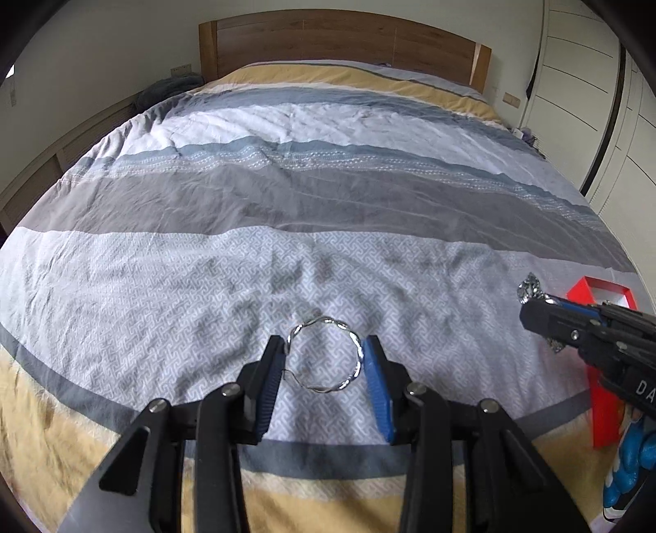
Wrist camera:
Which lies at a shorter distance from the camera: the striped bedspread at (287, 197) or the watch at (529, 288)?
The watch.

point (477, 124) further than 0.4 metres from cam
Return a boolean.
True

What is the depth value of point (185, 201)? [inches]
11 inches.

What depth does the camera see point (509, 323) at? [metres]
0.18 metres.

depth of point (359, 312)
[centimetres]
18 centimetres.

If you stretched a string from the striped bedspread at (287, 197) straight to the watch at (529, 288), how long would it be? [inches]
10 inches.

